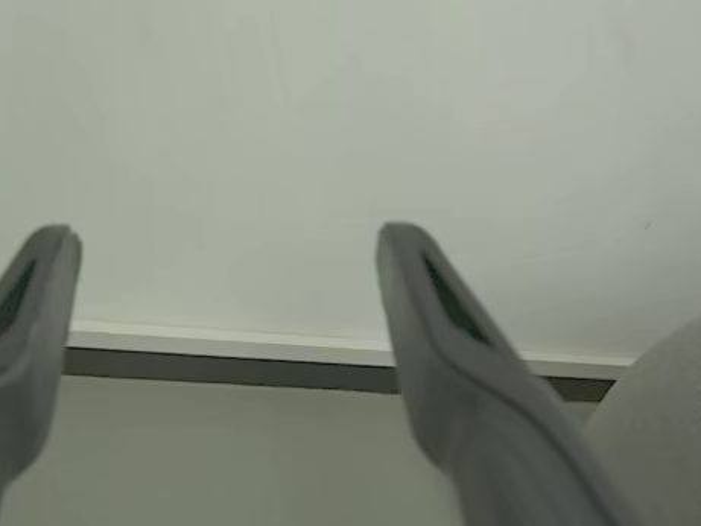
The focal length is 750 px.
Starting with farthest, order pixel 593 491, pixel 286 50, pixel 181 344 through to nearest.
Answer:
pixel 181 344 > pixel 286 50 > pixel 593 491

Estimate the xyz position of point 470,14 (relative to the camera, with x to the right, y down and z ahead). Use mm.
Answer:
(99, -208, 629)

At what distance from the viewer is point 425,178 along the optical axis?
0.716 meters

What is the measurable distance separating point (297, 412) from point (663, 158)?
1.473ft

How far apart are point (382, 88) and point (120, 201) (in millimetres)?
249

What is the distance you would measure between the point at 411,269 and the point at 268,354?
692 millimetres

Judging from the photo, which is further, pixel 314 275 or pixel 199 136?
pixel 314 275

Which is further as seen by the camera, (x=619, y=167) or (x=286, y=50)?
(x=619, y=167)

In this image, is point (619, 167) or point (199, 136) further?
point (619, 167)

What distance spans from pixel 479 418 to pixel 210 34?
53.9 centimetres

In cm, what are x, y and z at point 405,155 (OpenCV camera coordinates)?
(4.9, -9.9, 69.4)

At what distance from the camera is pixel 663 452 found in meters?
0.595

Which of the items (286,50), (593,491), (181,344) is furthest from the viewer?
(181,344)

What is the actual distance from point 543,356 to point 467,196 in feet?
0.858

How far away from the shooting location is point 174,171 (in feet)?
2.067

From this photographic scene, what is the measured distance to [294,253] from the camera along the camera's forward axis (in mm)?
723

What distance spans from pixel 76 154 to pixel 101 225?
0.247 feet

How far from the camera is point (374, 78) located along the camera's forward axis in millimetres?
636

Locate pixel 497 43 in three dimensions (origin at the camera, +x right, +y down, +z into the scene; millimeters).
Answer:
(125, -189, 653)

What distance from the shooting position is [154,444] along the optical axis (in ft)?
2.311

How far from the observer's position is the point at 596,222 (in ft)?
2.670

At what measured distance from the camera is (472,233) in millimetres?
773

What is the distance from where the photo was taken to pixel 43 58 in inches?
21.06
